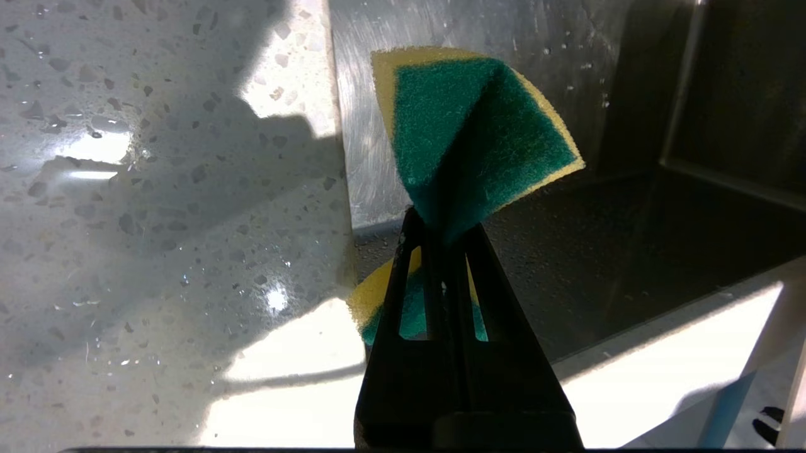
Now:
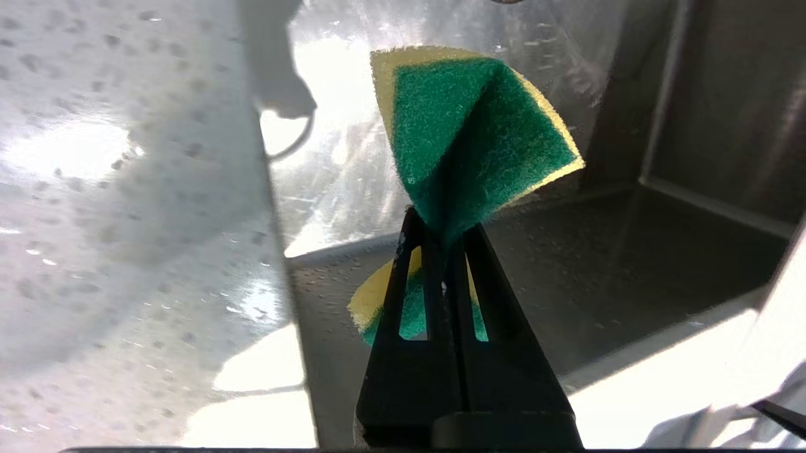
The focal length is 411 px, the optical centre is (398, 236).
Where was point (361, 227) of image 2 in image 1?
[388, 207]
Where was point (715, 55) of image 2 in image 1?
[738, 32]
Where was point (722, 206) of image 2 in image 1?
[745, 184]
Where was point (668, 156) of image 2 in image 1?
[689, 136]
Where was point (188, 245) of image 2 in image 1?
[271, 190]
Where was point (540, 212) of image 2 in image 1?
[562, 193]
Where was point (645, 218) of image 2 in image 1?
[667, 197]
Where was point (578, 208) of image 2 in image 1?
[600, 189]
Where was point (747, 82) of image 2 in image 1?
[773, 58]
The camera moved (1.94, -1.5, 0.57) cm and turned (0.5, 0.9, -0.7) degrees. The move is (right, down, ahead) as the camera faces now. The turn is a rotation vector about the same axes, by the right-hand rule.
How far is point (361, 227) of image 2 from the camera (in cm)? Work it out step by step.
Same point in image 1: (388, 207)
Lens distortion: small
Without the rotation = (388, 207) rotated by (-0.5, -0.9, 0.7) degrees = (382, 210)
Shift in x = 382 - 361 = 21 px
Pixels from centre = 382 - 398 = -16 px
Depth = (focal length * move right - pixels from centre * move ahead) / shift = (411 * 1.94 - (-16) * 0.57) / 21 = (797.34 - (-9.12)) / 21 = 806.46 / 21 = 38.4 cm
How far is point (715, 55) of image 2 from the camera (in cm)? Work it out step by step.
Same point in image 1: (738, 32)
Lens distortion: too large to triangulate
Estimated depth: about 41.3 cm
